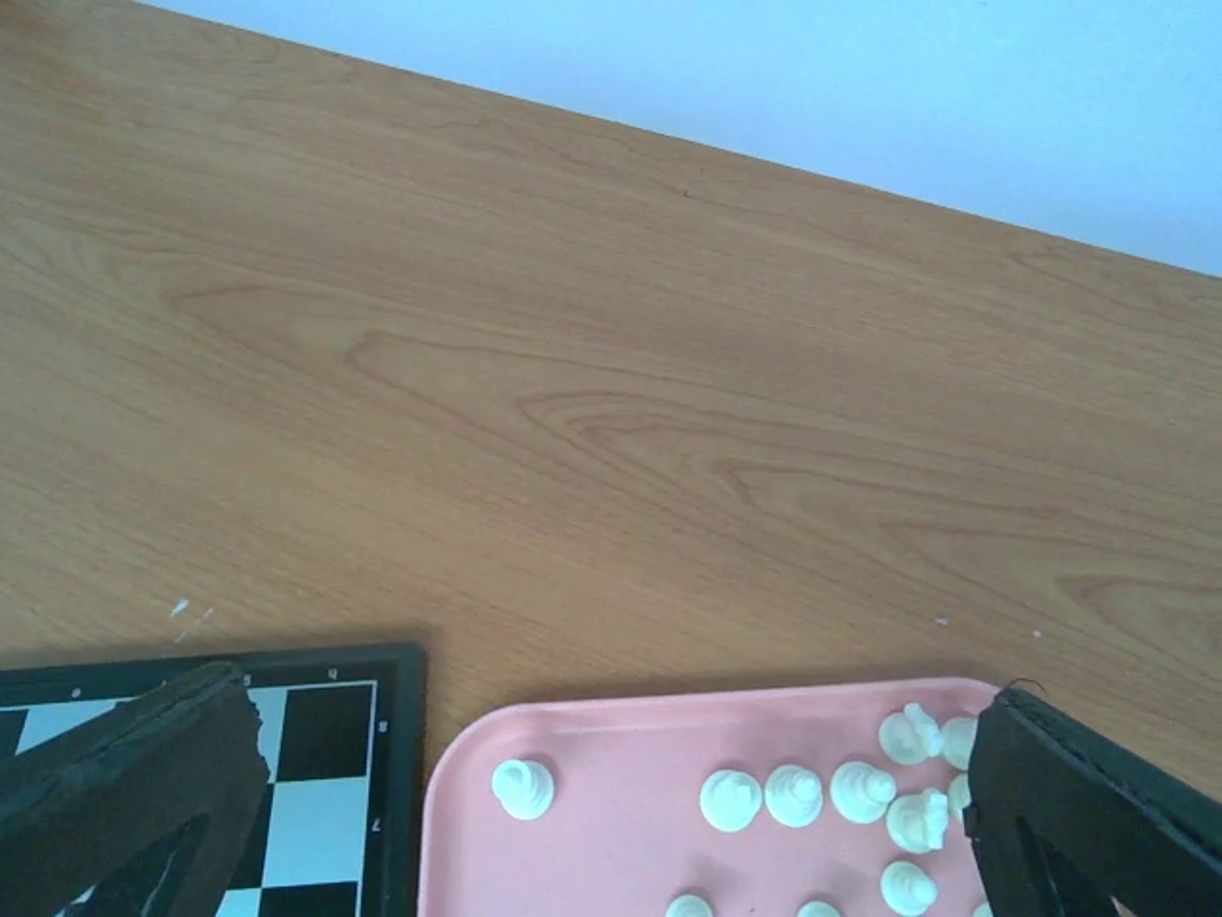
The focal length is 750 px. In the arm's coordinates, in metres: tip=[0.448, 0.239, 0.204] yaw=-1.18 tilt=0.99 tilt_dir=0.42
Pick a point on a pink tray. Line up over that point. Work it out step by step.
Pink tray: at (625, 841)
Going straight down, the gripper lands at: (639, 834)
Offset right in the image ≈ -0.005 m
Offset up in the image ≈ -0.002 m
Image right, in the arm's axes = (cos(yaw), sin(yaw)) = (cos(-1.18), sin(-1.18)) = (0.381, -0.925)
Image up, in the arm's axes = (-sin(yaw), cos(yaw)) = (0.925, 0.381)
Move = offset right × image right + offset up × image up = -0.005 × (0.381, -0.925) + (-0.002) × (0.925, 0.381) = (-0.004, 0.004) m
New position = tip + move = (0.448, 0.239) + (-0.004, 0.004) = (0.444, 0.243) m
Length of the move = √((-0.004)² + 0.004²) = 0.006 m
Lined up before the move (within 0.02 m)? 0.006 < 0.02, so yes
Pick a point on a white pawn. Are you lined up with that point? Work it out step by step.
White pawn: at (863, 791)
Going straight down, the gripper lands at: (639, 834)
Offset right in the image ≈ 0.077 m
Offset up in the image ≈ 0.013 m
Image right, in the arm's axes = (cos(yaw), sin(yaw)) = (cos(-1.18), sin(-1.18)) = (0.381, -0.925)
Image up, in the arm's axes = (-sin(yaw), cos(yaw)) = (0.925, 0.381)
Move = offset right × image right + offset up × image up = 0.077 × (0.381, -0.925) + 0.013 × (0.925, 0.381) = (0.041, -0.066) m
New position = tip + move = (0.448, 0.239) + (0.041, -0.066) = (0.489, 0.173) m
Length of the move = √(0.041² + (-0.066)²) = 0.078 m
Lined up (within 0.02 m)? 0.078 ≥ 0.02, so no
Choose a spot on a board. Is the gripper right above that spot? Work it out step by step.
Board: at (333, 841)
Going straight down, the gripper lands at: (639, 834)
Offset right in the image ≈ -0.101 m
Offset up in the image ≈ -0.005 m
Image right, in the arm's axes = (cos(yaw), sin(yaw)) = (cos(-1.18), sin(-1.18)) = (0.381, -0.925)
Image up, in the arm's axes = (-sin(yaw), cos(yaw)) = (0.925, 0.381)
Move = offset right × image right + offset up × image up = -0.101 × (0.381, -0.925) + (-0.005) × (0.925, 0.381) = (-0.043, 0.092) m
New position = tip + move = (0.448, 0.239) + (-0.043, 0.092) = (0.405, 0.331) m
Length of the move = √((-0.043)² + 0.092²) = 0.102 m
Lined up (within 0.02 m)? 0.102 ≥ 0.02, so no
